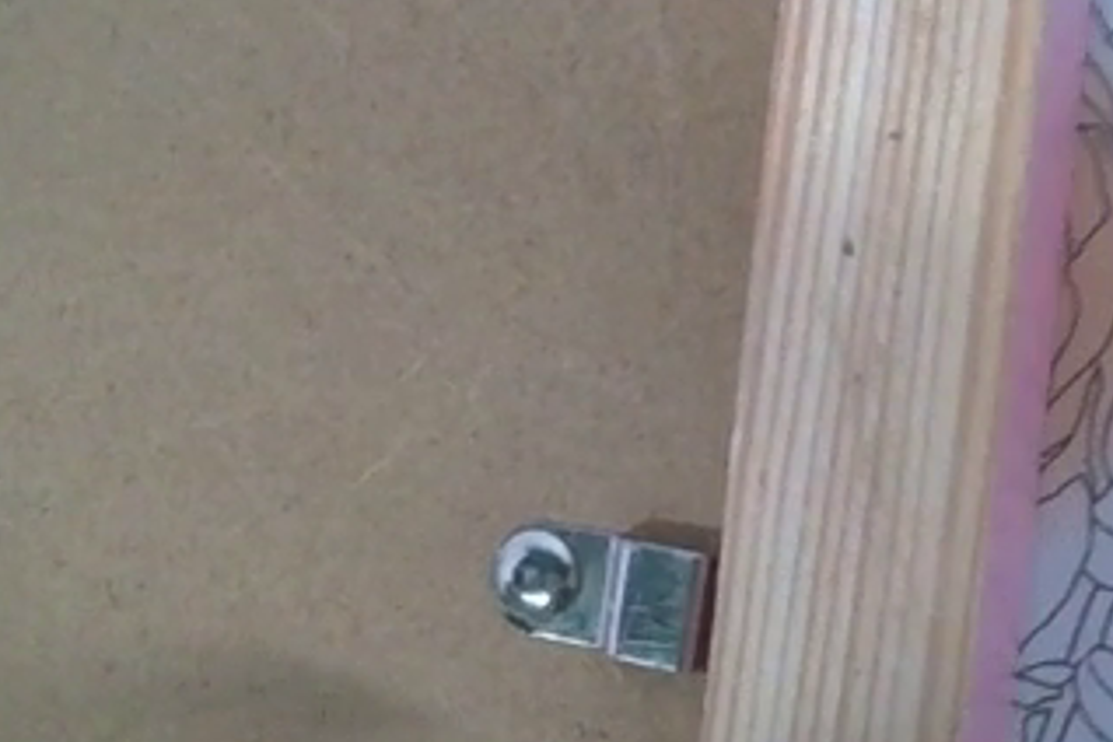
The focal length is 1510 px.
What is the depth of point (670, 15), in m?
0.099
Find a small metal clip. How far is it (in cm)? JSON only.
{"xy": [610, 586], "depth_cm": 9.8}
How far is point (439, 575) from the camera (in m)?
0.103
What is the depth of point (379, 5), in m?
0.107
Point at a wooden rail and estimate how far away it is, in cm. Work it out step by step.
Location: (904, 292)
Edge pixels: (736, 411), (994, 441)
Size in pixels = sqrt((994 - 736)^2 + (441 - 411)^2) = 260 px
True size ≈ 1.5 cm
Distance = focal length * true size / size in pixels = 1510 * 1.5 / 260 = 8.7 cm
